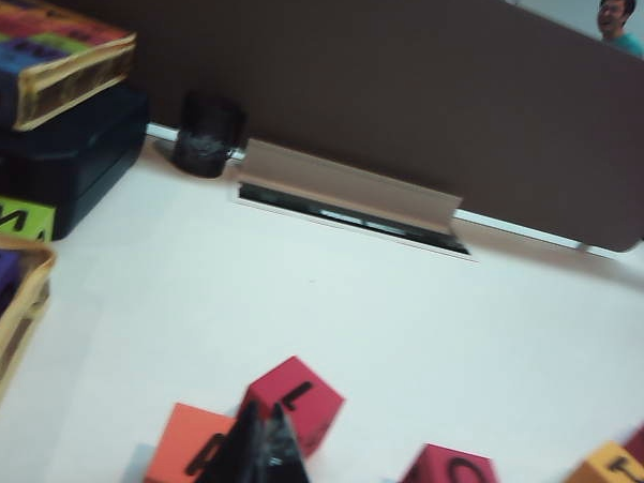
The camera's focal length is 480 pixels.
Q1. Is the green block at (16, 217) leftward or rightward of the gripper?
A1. left

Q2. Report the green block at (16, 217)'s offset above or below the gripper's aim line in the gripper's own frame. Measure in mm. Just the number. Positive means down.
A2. 107

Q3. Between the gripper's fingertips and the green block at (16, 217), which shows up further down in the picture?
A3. the gripper's fingertips

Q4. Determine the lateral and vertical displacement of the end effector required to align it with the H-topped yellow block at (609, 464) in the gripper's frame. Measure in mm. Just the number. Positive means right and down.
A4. [242, 269]

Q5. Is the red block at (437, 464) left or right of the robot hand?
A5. right

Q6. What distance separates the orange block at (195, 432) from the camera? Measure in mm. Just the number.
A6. 283

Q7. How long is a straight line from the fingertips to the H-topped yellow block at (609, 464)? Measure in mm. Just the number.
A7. 405

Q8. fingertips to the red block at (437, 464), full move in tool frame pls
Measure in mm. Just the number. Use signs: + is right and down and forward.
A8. [92, 213, 142]

